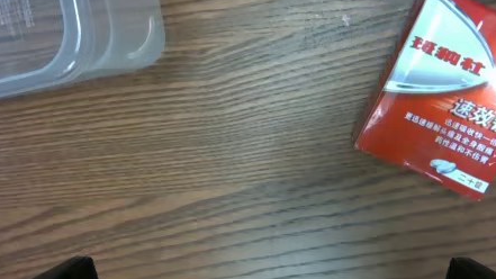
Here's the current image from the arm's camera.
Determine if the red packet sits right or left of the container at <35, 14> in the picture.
Right.

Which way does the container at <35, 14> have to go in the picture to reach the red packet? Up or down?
Down.

